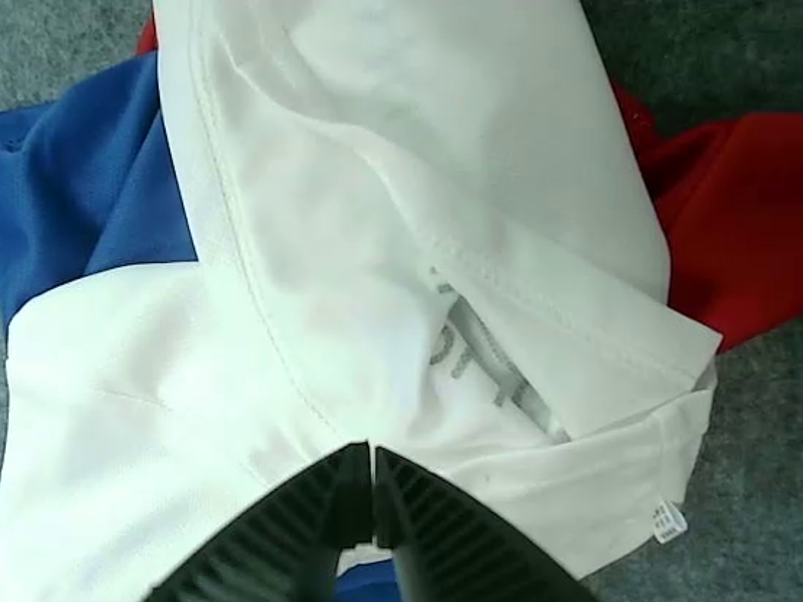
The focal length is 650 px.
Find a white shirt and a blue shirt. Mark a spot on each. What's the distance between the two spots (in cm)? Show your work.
White shirt: at (381, 218), depth ~ 18.2 cm
Blue shirt: at (82, 191), depth ~ 20.1 cm
Difference in the image plane ~ 9.3 cm
Depth difference = 20.1 - 18.2 = 1.9 cm
Total distance = sqrt(difference in the image plane**2 + depth difference**2) = sqrt(9.3**2 + 1.9**2) = 9.5 cm
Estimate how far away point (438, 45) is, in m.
0.18
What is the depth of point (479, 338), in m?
0.18
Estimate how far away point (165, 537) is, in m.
0.20
